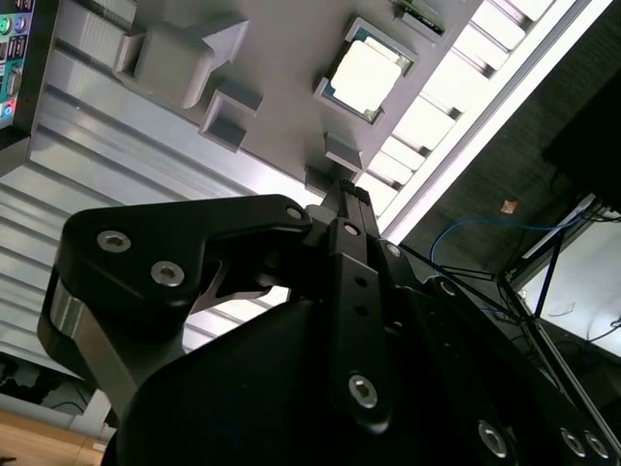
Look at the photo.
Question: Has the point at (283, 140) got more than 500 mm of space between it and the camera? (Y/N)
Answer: N

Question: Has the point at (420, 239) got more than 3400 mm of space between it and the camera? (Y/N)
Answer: N

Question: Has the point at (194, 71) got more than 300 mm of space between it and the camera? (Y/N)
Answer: N

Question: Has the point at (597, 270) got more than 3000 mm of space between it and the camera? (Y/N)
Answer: N

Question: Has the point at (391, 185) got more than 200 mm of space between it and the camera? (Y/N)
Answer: Y

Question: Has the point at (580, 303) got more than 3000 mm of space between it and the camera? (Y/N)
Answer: N

